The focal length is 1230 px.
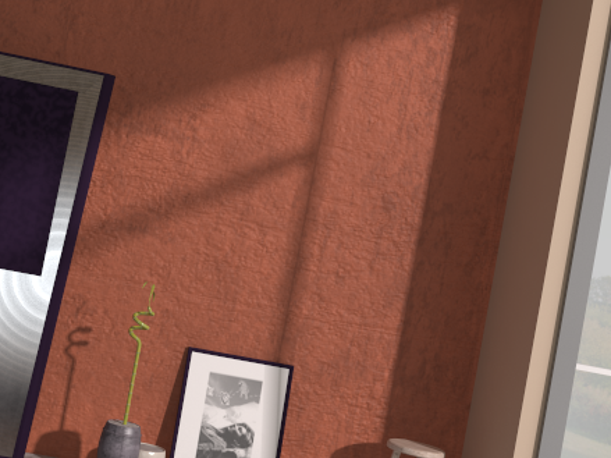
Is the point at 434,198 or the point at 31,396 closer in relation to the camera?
the point at 31,396

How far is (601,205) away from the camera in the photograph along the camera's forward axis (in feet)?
16.2

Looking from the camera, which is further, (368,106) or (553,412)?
(368,106)

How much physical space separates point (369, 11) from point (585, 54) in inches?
38.1

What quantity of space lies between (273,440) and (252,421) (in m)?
0.12

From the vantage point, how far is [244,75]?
208 inches

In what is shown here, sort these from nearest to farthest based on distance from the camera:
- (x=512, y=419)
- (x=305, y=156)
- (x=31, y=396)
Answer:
(x=31, y=396), (x=512, y=419), (x=305, y=156)

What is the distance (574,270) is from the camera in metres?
4.93

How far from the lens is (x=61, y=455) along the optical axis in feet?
17.0

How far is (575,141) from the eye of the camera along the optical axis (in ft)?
16.2

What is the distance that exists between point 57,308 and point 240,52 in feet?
4.49

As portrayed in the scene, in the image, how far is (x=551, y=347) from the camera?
16.3ft

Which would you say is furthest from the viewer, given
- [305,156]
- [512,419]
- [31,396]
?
[305,156]

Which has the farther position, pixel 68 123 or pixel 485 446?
pixel 485 446

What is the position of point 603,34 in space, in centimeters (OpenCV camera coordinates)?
(118, -78, 496)

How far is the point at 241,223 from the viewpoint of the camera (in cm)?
530

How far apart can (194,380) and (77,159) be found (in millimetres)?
1111

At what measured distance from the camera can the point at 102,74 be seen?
15.7ft

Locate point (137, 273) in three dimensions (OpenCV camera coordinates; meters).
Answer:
(-0.71, 0.19, 5.22)

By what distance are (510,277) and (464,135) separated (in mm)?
655

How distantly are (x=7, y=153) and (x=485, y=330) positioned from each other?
87.0 inches

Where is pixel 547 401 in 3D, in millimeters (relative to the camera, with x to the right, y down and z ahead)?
(936, 665, 4930)

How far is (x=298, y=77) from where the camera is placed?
17.5 ft
